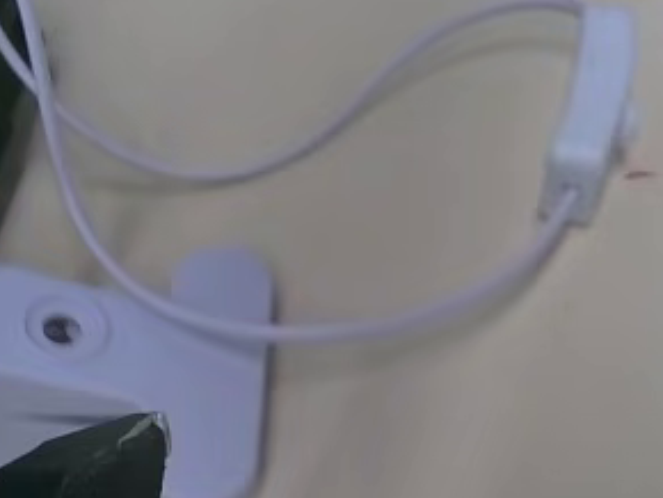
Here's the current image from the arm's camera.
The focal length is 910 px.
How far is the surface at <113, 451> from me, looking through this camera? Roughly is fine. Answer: 86 millimetres
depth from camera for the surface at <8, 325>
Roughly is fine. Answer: 199 millimetres
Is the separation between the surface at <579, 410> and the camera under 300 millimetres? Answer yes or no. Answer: yes
